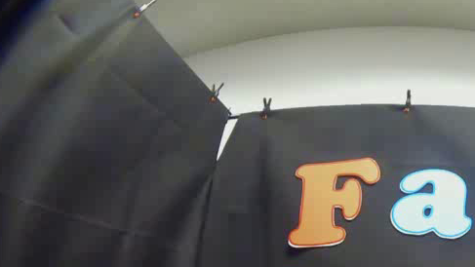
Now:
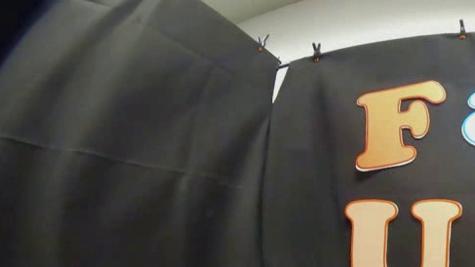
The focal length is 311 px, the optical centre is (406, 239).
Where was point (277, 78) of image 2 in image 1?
[225, 131]
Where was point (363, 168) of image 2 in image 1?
[295, 244]
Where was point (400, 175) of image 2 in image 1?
[329, 255]
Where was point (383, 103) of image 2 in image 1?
[320, 178]
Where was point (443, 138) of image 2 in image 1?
[372, 222]
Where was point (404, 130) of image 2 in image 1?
[336, 209]
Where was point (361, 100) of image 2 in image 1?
[300, 172]
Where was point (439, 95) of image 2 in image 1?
[374, 174]
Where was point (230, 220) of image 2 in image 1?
out of view
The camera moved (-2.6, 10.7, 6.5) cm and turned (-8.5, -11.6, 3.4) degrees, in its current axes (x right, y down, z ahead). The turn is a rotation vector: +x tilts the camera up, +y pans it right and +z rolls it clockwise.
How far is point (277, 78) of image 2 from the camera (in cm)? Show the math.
In image 1: (225, 131)
Lens distortion: too large to triangulate
Depth ≈ 91.9 cm
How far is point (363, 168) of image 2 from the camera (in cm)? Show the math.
In image 1: (295, 244)
Lens distortion: too large to triangulate
Depth ≈ 78.2 cm
